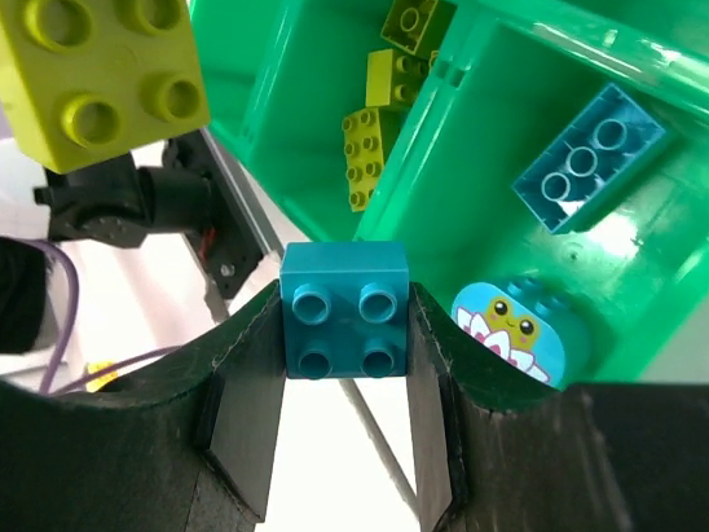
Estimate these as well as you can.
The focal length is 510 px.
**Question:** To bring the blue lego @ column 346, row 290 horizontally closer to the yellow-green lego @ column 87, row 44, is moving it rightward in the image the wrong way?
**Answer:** Yes

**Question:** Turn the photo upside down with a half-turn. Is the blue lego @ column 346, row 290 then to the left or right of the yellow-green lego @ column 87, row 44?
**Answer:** Left

